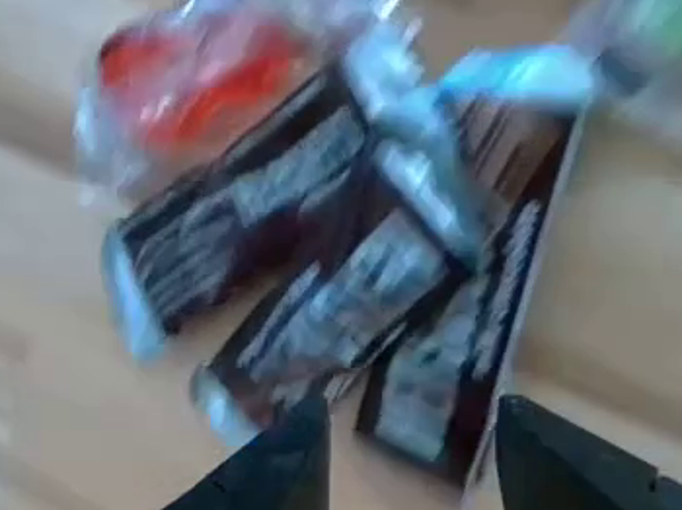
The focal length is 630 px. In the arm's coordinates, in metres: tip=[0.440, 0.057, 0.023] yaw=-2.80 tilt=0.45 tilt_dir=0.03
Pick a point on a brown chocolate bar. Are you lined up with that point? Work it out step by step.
Brown chocolate bar: pixel (215, 234)
Where the gripper would land: (451, 390)
Offset right in the picture: about -0.050 m
Offset up in the picture: about 0.029 m
Picture right, in the arm's axes = (cos(yaw), sin(yaw)) = (cos(-2.80), sin(-2.80)) = (-0.942, -0.335)
Picture up, in the arm's axes = (-sin(yaw), cos(yaw)) = (0.335, -0.942)
Move = offset right * picture right + offset up * picture up = -0.050 * (-0.942, -0.335) + 0.029 * (0.335, -0.942) = (0.057, -0.011) m
New position = tip + move = (0.440, 0.057) + (0.057, -0.011) = (0.497, 0.046) m
Length of the move = sqrt(0.057^2 + (-0.011)^2) = 0.058 m
Lined up (within 0.02 m)? 0.058 >= 0.02, so no
